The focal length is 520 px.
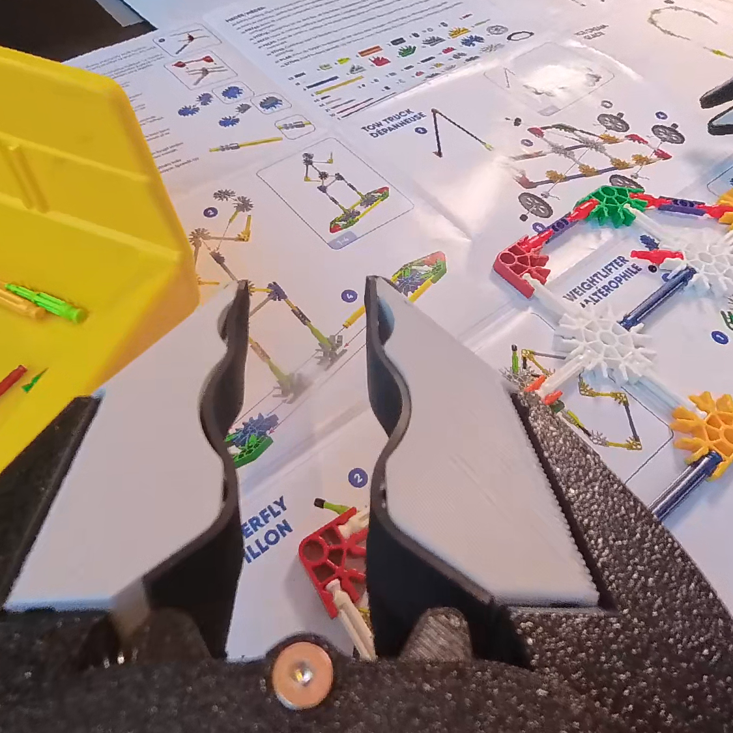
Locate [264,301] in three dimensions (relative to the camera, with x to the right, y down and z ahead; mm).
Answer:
(-45, -29, 221)

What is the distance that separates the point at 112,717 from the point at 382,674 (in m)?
0.026

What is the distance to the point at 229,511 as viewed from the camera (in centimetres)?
7.3

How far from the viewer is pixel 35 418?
0.131 meters

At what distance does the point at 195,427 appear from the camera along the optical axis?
8.6 cm

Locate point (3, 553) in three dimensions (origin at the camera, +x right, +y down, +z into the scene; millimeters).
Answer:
(-47, 24, 64)

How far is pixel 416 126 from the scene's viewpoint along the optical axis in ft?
0.973

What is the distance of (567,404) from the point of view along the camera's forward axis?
0.213 meters

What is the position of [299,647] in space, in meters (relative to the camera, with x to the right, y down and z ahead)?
(-0.008, 0.029, 0.056)

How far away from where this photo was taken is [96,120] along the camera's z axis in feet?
0.436

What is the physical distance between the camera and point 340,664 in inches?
2.15

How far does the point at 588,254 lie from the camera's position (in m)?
0.258

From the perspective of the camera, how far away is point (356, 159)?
0.275 metres
